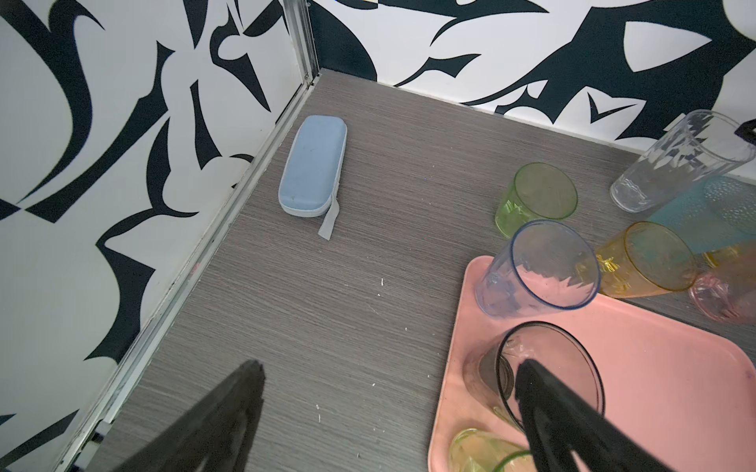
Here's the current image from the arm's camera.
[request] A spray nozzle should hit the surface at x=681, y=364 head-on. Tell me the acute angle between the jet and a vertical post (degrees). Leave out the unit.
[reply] 1
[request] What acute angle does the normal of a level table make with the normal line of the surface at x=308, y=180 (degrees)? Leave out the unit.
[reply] 4
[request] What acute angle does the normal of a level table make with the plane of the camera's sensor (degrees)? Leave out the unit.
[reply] 66
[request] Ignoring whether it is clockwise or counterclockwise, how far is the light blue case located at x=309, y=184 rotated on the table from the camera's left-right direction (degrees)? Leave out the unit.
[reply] 88
